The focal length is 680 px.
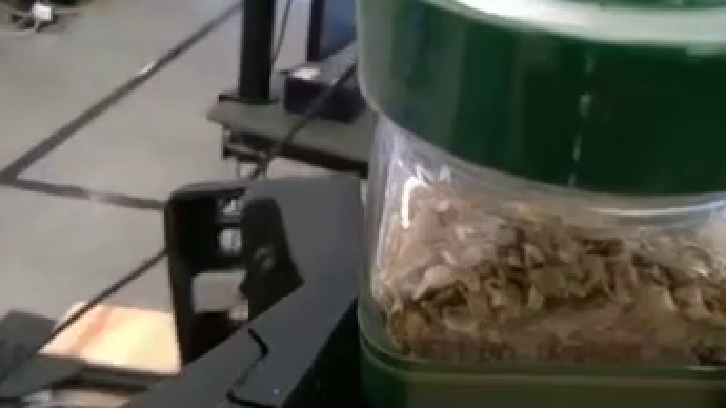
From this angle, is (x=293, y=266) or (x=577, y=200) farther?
(x=293, y=266)

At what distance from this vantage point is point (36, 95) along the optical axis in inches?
129.57

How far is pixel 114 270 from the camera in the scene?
2.31 metres

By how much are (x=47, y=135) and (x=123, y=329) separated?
2.45m

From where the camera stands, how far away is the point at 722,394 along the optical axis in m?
0.07

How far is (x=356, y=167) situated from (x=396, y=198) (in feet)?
2.86

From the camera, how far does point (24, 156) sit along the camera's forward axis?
9.275 feet

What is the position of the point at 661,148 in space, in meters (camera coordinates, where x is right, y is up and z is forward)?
(0.025, 0.005, 0.053)

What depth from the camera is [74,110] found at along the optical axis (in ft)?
10.52

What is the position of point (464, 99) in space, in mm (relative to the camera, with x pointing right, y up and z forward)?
(9, 9, 57)

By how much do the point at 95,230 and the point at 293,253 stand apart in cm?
247.8

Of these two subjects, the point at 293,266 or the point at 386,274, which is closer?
the point at 386,274

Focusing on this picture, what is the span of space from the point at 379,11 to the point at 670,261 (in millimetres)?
36

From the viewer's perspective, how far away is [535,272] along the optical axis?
0.06 meters

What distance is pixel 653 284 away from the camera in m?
0.06

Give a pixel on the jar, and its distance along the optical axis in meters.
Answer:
(609, 202), 0.059 meters

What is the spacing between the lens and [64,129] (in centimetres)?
303.8

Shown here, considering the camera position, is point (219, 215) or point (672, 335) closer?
point (672, 335)
